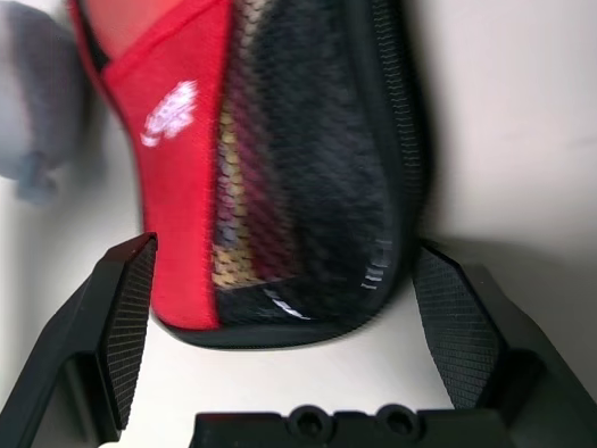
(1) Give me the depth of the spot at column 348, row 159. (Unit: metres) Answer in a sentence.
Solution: The estimated depth of the spot at column 348, row 159 from the camera is 0.141 metres.
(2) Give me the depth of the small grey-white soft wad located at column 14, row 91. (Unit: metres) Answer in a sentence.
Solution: The estimated depth of the small grey-white soft wad located at column 14, row 91 from the camera is 0.210 metres.
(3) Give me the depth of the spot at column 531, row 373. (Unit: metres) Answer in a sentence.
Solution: The estimated depth of the spot at column 531, row 373 from the camera is 0.085 metres.
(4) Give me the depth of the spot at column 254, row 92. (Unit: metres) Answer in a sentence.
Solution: The estimated depth of the spot at column 254, row 92 from the camera is 0.158 metres.
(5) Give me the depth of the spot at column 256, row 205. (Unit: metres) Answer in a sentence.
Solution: The estimated depth of the spot at column 256, row 205 from the camera is 0.163 metres.
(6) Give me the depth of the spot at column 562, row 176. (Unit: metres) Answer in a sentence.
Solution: The estimated depth of the spot at column 562, row 176 from the camera is 0.122 metres.
